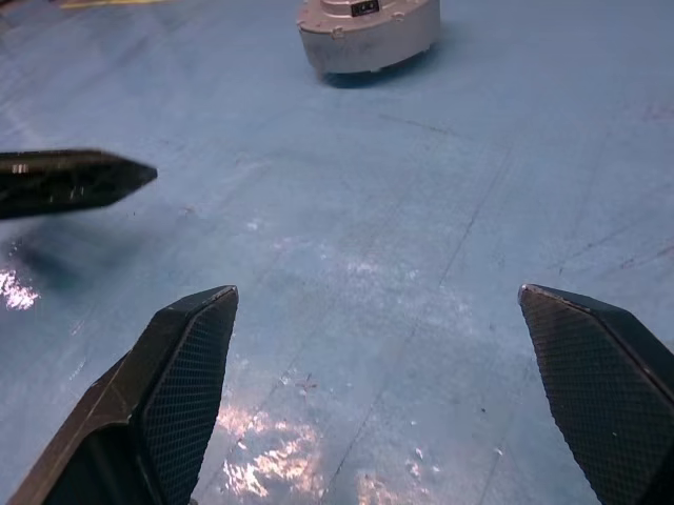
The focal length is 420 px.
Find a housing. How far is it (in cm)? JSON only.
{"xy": [370, 37], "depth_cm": 25.3}
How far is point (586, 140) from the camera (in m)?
0.189
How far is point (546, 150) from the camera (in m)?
0.191
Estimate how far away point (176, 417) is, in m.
0.068
